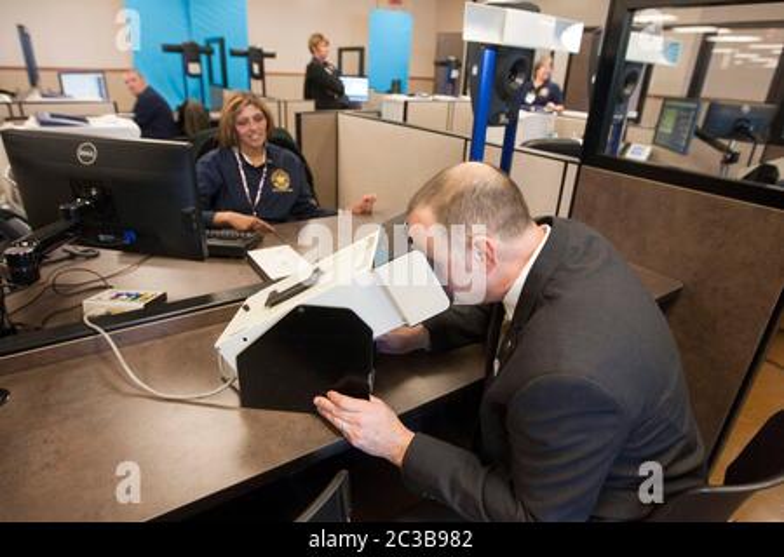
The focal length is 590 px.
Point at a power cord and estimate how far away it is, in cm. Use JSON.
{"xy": [143, 383], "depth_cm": 124.5}
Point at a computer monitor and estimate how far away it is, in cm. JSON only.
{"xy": [739, 120], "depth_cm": 316.3}
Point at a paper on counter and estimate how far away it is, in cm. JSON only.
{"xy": [279, 261], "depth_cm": 180.1}
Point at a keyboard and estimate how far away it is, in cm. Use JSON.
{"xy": [230, 242], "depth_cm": 186.2}
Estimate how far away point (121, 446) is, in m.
1.108
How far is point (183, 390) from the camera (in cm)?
124.4
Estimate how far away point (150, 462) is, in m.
1.080
